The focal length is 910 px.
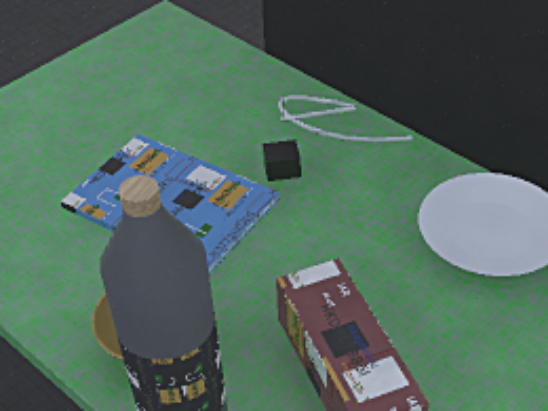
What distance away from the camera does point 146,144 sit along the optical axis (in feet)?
3.98

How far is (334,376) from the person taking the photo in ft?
2.80

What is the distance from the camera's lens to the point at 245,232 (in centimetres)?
109.8

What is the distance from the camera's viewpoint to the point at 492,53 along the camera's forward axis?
1.36 metres

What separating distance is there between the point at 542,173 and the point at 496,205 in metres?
0.33

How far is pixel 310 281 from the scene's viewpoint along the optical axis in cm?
94.4

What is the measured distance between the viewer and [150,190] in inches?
27.26

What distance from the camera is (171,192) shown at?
114.2cm

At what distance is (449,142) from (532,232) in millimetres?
469

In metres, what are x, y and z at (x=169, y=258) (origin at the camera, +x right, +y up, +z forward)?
(-0.082, -0.042, 0.713)

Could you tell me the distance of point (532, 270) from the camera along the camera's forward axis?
39.80 inches

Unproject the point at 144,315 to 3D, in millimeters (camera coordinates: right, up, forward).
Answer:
(-105, -88, 729)

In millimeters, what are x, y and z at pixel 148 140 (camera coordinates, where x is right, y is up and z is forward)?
(-166, 85, 1221)

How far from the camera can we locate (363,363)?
0.86 metres
